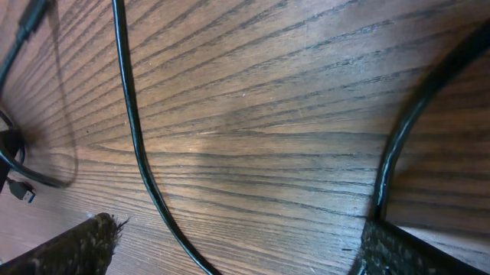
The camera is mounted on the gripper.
The left/right gap between the gripper fingers and the black plug at (21, 188) measures 29.0 centimeters left.
Measured along the approach axis, the fingertips are short of the black plug at (21, 188) by 19.0 centimeters.
